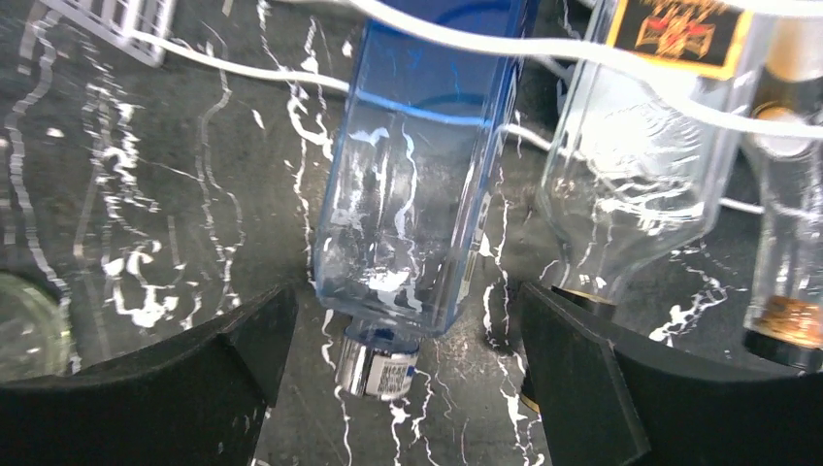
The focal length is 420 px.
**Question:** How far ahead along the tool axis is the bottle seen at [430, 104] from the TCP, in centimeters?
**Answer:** 6.0

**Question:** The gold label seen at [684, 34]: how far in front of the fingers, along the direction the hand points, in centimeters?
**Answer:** 7.4

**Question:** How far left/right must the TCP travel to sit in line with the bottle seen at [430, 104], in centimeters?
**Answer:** 1.0 right

